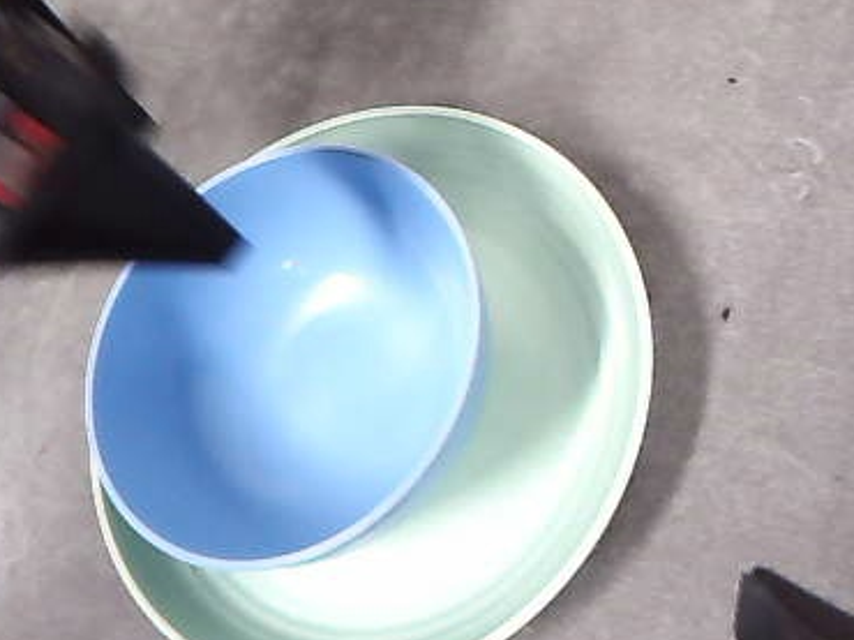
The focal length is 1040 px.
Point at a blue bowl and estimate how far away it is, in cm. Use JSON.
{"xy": [278, 391], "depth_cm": 37.6}
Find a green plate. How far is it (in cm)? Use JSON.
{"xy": [411, 601], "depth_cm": 33.0}
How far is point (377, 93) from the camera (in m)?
0.41
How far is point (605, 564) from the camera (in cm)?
31.0
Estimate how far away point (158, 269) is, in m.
0.32
